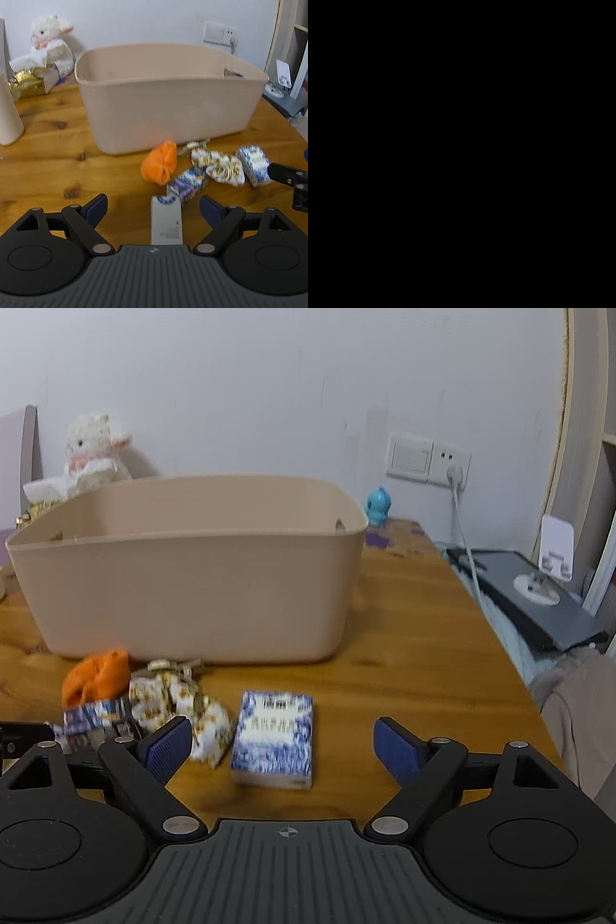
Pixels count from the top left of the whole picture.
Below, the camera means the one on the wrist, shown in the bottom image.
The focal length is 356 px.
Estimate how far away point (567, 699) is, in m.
0.362
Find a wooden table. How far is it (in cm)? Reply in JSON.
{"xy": [408, 649], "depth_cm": 31.7}
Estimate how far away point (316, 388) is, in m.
0.532
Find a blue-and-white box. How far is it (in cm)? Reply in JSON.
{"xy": [273, 736], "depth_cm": 20.6}
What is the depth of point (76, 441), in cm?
50.2
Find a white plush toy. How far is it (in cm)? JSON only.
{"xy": [93, 450], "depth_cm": 51.6}
